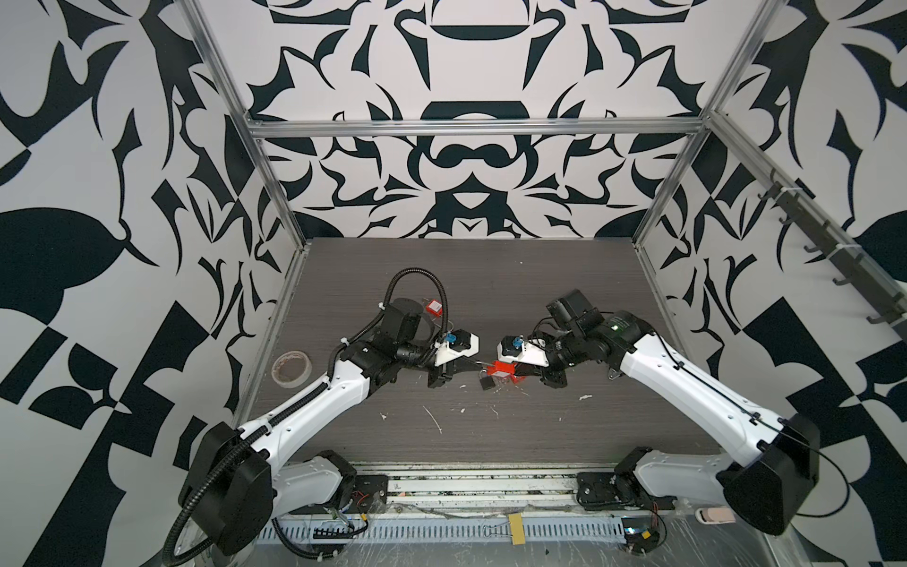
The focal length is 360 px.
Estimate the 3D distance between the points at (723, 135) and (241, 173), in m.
1.26
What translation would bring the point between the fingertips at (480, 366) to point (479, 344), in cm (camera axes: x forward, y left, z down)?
-8.9, 0.7, -6.1
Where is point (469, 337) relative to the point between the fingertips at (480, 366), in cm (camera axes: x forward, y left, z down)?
-9.6, 2.5, -7.5
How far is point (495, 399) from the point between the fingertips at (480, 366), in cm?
21.0
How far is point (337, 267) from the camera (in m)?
1.26
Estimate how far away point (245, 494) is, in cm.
39.7
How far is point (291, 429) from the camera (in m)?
0.45
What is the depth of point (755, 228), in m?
0.81
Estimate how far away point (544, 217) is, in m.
1.23
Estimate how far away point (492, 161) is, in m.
1.05
